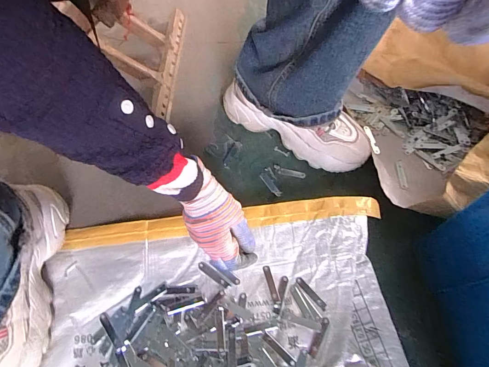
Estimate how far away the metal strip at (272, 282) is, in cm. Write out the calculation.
Endpoints: (265, 265), (277, 303)
Actual span: about 5.4 cm
Apparent span = sqrt((277 - 265)^2 + (303 - 265)^2) = 40 px
Focal length: about 320 px
Depth = focal length * actual span / apparent span = 320 * 5.4 / 40 = 43.2 cm
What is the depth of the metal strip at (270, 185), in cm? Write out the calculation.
Endpoints: (261, 172), (280, 196)
Actual span: about 4.9 cm
Apparent span = sqrt((280 - 261)^2 + (196 - 172)^2) = 31 px
Depth = focal length * actual span / apparent span = 320 * 4.9 / 31 = 50.6 cm
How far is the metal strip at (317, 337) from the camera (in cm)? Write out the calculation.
Endpoints: (327, 317), (310, 356)
Actual span: about 5.4 cm
Apparent span = sqrt((327 - 310)^2 + (356 - 317)^2) = 43 px
Depth = focal length * actual span / apparent span = 320 * 5.4 / 43 = 40.2 cm
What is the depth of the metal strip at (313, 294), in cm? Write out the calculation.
Endpoints: (296, 278), (325, 309)
Actual span: about 5.7 cm
Apparent span = sqrt((325 - 296)^2 + (309 - 278)^2) = 42 px
Depth = focal length * actual span / apparent span = 320 * 5.7 / 42 = 43.4 cm
